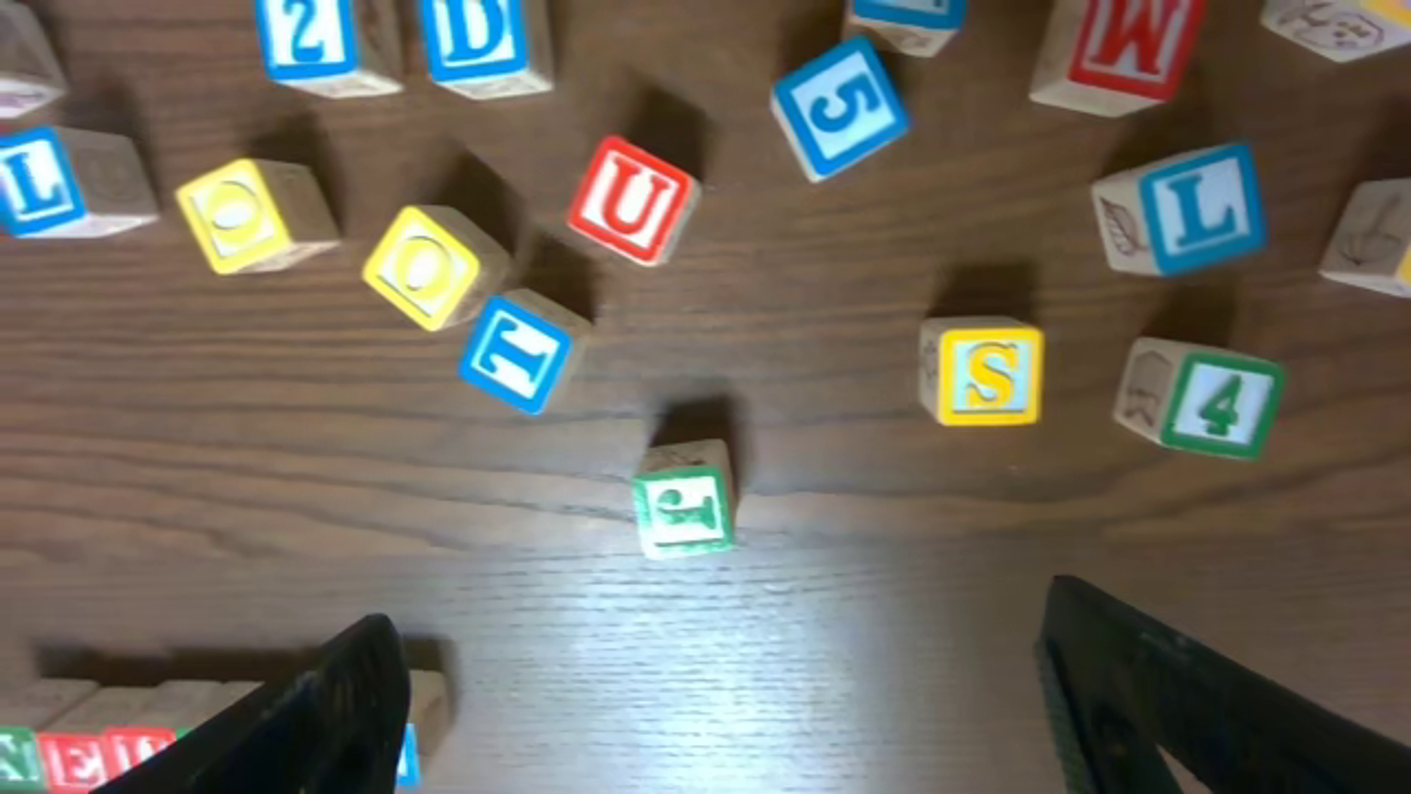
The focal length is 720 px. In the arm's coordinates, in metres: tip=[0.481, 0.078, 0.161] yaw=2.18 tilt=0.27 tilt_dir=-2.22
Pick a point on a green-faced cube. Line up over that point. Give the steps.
Green-faced cube: at (684, 484)
Spot straight below the gripper: (740, 411)
Error right in the image ≈ -0.017 m
Error up in the image ≈ -0.019 m
Image right, in the arm's axes = (cos(yaw), sin(yaw)) = (cos(2.18), sin(2.18)) = (-0.572, 0.820)
Image up, in the arm's axes = (-sin(yaw), cos(yaw)) = (-0.820, -0.572)
Move = error right · image right + error up · image up = -0.017 · (-0.572, 0.820) + (-0.019) · (-0.820, -0.572) = (0.025, -0.003) m
Target = tip + move = (0.481, 0.078) + (0.025, -0.003) = (0.506, 0.075) m
Length of the move = √(0.025² + (-0.003)²) = 0.025 m
Lined up to begin with (within 0.02 m)? 0.025 ≥ 0.02, so no
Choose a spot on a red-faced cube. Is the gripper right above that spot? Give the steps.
Red-faced cube: at (640, 195)
Spot straight below the gripper: (740, 411)
Error right in the image ≈ -0.030 m
Error up in the image ≈ 0.073 m
Image right, in the arm's axes = (cos(yaw), sin(yaw)) = (cos(2.18), sin(2.18)) = (-0.572, 0.820)
Image up, in the arm's axes = (-sin(yaw), cos(yaw)) = (-0.820, -0.572)
Move = error right · image right + error up · image up = -0.030 · (-0.572, 0.820) + 0.073 · (-0.820, -0.572) = (-0.043, -0.066) m
Target = tip + move = (0.481, 0.078) + (-0.043, -0.066) = (0.438, 0.012) m
Length of the move = √((-0.043)² + (-0.066)²) = 0.079 m
Lined up (within 0.02 m)? 0.079 ≥ 0.02, so no
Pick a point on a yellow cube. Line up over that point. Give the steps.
Yellow cube: at (256, 212)
Spot straight below the gripper: (740, 411)
Error right in the image ≈ -0.154 m
Error up in the image ≈ 0.069 m
Image right, in the arm's axes = (cos(yaw), sin(yaw)) = (cos(2.18), sin(2.18)) = (-0.572, 0.820)
Image up, in the arm's axes = (-sin(yaw), cos(yaw)) = (-0.820, -0.572)
Move = error right · image right + error up · image up = -0.154 · (-0.572, 0.820) + 0.069 · (-0.820, -0.572) = (0.032, -0.166) m
Target = tip + move = (0.481, 0.078) + (0.032, -0.166) = (0.513, -0.088) m
Length of the move = √(0.032² + (-0.166)²) = 0.169 m
Lined up to begin with (within 0.02 m)? 0.169 ≥ 0.02, so no
